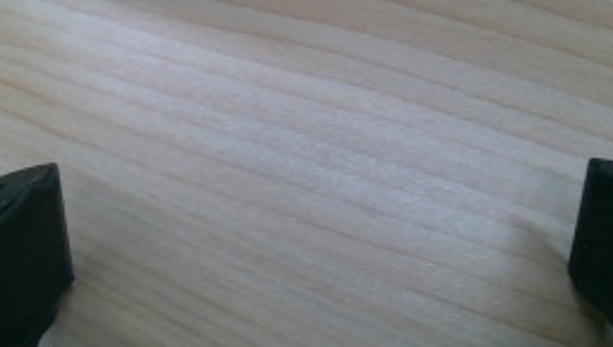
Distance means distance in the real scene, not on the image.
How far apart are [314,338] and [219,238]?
0.026m

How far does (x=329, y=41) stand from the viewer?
4.82 inches

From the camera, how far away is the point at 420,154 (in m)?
0.112

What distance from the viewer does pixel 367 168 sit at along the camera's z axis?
0.361ft

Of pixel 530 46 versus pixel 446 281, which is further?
pixel 530 46

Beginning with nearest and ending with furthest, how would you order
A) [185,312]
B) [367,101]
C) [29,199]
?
[29,199], [185,312], [367,101]

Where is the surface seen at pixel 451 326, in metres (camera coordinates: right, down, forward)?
(0.026, 0.028, 0.099)

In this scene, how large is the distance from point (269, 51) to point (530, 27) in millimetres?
64

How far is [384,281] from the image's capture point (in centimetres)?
10.1

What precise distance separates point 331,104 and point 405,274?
4.0 centimetres

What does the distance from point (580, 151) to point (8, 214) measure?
0.109 m

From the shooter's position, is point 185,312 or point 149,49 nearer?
point 185,312

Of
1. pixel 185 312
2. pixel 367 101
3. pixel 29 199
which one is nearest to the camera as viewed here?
pixel 29 199

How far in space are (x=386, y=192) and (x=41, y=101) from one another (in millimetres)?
78

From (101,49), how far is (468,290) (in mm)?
95

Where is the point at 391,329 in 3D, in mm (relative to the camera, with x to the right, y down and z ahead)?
(15, 28, 98)

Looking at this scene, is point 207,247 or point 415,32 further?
point 415,32

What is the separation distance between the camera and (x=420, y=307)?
10.0 cm

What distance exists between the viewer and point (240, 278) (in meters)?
0.100

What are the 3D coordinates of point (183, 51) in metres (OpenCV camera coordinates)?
(-0.029, -0.029, 0.119)

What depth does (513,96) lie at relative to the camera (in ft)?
0.392

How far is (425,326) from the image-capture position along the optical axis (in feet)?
0.323

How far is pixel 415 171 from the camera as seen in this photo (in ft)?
0.363
